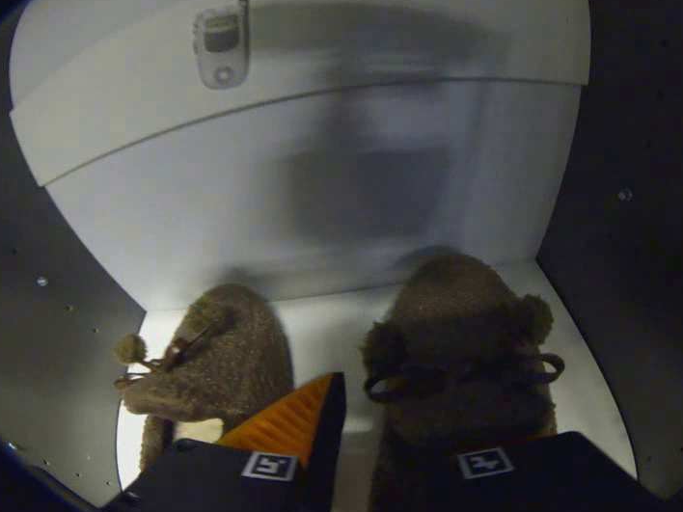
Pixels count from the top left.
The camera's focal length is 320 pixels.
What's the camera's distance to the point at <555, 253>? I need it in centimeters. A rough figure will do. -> 19
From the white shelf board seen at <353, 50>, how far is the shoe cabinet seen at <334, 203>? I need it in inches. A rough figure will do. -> 4
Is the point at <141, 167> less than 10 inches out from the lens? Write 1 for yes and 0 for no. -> 1
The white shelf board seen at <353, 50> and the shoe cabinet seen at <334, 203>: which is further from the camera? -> shoe cabinet
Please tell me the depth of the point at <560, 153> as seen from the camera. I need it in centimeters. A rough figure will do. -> 14
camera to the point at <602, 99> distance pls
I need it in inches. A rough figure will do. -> 4
